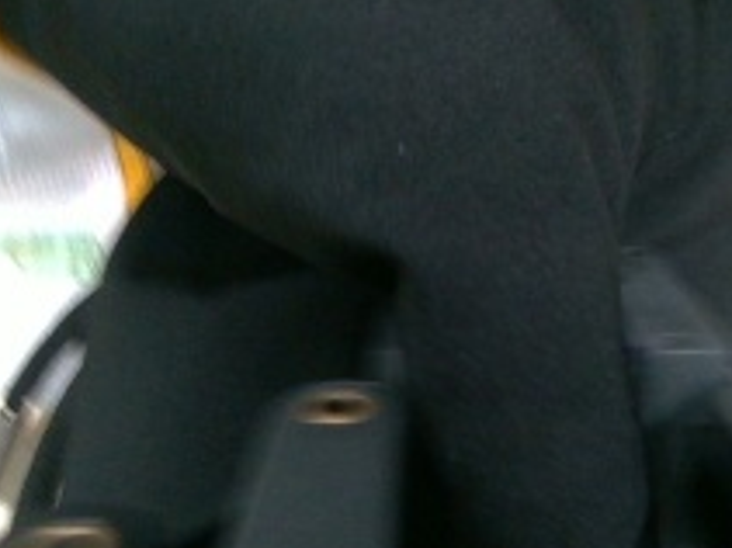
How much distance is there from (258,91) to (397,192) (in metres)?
0.019

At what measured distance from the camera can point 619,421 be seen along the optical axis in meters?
0.074

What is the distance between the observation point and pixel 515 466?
0.074 meters

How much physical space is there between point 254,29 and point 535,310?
0.042 m

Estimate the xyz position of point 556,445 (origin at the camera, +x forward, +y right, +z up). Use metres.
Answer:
(0.073, 0.019, -0.017)

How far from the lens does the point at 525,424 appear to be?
0.242ft

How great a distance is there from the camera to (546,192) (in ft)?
0.248

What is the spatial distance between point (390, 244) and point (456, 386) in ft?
0.052

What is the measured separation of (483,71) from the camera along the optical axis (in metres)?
0.076

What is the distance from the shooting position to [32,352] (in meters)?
0.155

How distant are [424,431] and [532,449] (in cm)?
1.1

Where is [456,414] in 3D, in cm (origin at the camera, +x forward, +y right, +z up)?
(7.5, 0.9, -1.4)

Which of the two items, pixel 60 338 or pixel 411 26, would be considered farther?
pixel 60 338

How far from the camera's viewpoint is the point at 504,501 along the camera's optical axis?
7.4 centimetres

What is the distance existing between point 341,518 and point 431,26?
0.049m

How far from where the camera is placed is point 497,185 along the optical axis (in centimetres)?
7.5

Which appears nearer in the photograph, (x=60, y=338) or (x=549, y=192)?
(x=549, y=192)

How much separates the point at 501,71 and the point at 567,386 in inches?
1.29

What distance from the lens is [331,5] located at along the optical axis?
0.080 metres

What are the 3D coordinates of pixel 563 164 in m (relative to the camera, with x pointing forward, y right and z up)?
(0.076, 0.020, 0.011)
